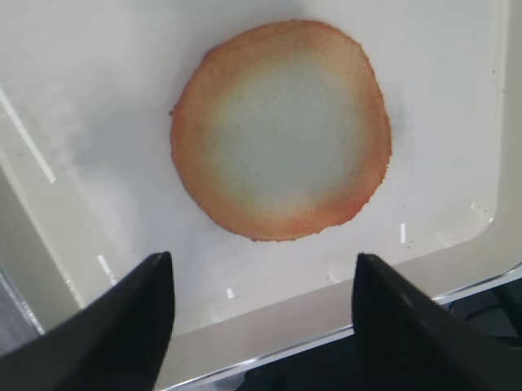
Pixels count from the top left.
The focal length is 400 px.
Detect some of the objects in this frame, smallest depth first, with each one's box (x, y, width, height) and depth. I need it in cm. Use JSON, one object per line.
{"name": "white plastic tray", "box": [0, 0, 507, 340], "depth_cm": 15.7}
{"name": "orange round disc", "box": [171, 20, 221, 220], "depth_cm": 16.6}

